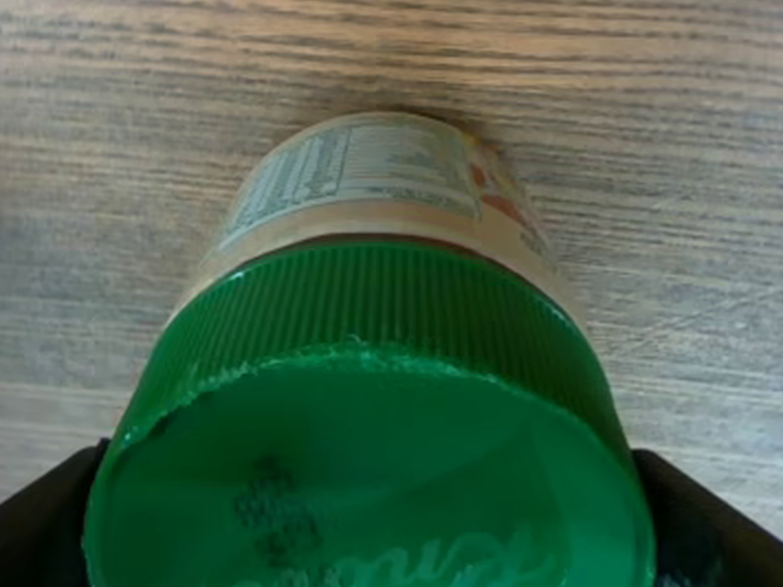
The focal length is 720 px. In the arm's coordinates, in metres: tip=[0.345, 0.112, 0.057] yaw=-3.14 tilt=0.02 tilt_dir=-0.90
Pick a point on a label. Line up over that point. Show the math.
Label: at (383, 172)
Spot straight below the gripper: (367, 484)
Gap right in the picture: about 0.001 m
Gap up in the picture: about 0.033 m
Picture right, in the arm's axes = (cos(yaw), sin(yaw)) = (cos(-3.14), sin(-3.14)) = (-1.000, -0.002)
Picture up, in the arm's axes = (-sin(yaw), cos(yaw)) = (0.002, -1.000)
Move = gap right * picture right + gap up * picture up = 0.001 * (-1.000, -0.002) + 0.033 * (0.002, -1.000) = (-0.001, -0.033) m
Goal = tip + move = (0.345, 0.112) + (-0.001, -0.033) = (0.344, 0.079) m
Length of the move = sqrt((-0.001)^2 + (-0.033)^2) = 0.033 m
Lined up before the move (within 0.02 m)? 0.033 >= 0.02, so no
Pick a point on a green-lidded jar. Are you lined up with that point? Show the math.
Green-lidded jar: at (368, 469)
Spot straight below the gripper: (367, 484)
Gap right in the picture: about 0.000 m
Gap up in the picture: about 0.017 m
Picture right, in the arm's axes = (cos(yaw), sin(yaw)) = (cos(-3.14), sin(-3.14)) = (-1.000, -0.002)
Picture up, in the arm's axes = (-sin(yaw), cos(yaw)) = (0.002, -1.000)
Move = gap right * picture right + gap up * picture up = 0.000 * (-1.000, -0.002) + 0.017 * (0.002, -1.000) = (0.000, -0.017) m
Goal = tip + move = (0.345, 0.112) + (0.000, -0.017) = (0.345, 0.095) m
Length of the move = sqrt(0.000^2 + (-0.017)^2) = 0.017 m
Lined up (within 0.02 m)? 0.017 < 0.02, so yes
